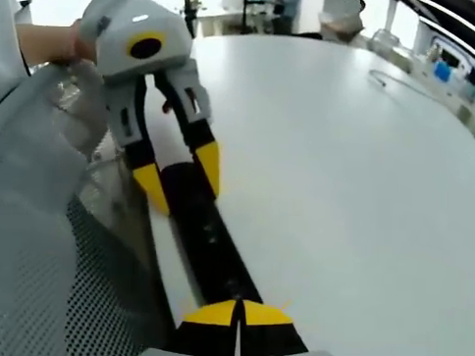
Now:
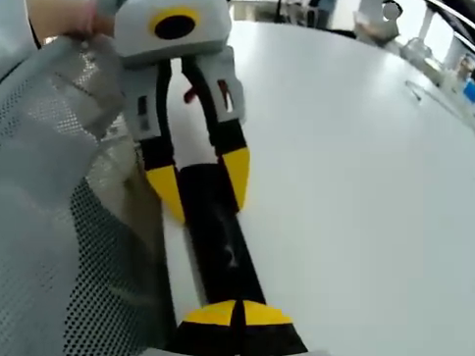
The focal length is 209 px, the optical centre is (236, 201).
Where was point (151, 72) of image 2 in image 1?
[129, 87]
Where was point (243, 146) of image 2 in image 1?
[212, 140]
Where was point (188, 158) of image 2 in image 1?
[168, 159]
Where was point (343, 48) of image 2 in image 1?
[308, 49]
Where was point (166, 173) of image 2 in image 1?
[149, 170]
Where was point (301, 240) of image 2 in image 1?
[279, 218]
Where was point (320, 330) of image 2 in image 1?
[311, 301]
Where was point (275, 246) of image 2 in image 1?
[254, 225]
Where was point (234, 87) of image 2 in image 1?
[199, 93]
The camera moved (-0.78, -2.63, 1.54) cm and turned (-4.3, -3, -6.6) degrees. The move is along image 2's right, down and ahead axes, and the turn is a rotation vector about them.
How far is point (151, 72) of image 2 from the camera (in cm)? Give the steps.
Match in image 1: (129, 87)
Lens distortion: too large to triangulate
Estimated depth ~ 11.7 cm
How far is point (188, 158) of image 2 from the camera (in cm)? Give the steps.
Match in image 1: (168, 159)
Lens distortion: small
With the camera's turn undone = (168, 159) rotated by (4.3, 3, 6.6) degrees = (185, 136)
Shift in y = 136 - 158 = -22 px
Pixels from centre = 136 - 201 = -65 px
Depth = (focal length * move down - pixels from centre * move ahead) / shift = (209 * (-2.63) - (-65) * 1.54) / (-22) = (-549.67 - (-100.1)) / (-22) = -449.57 / (-22) = 20.4 cm
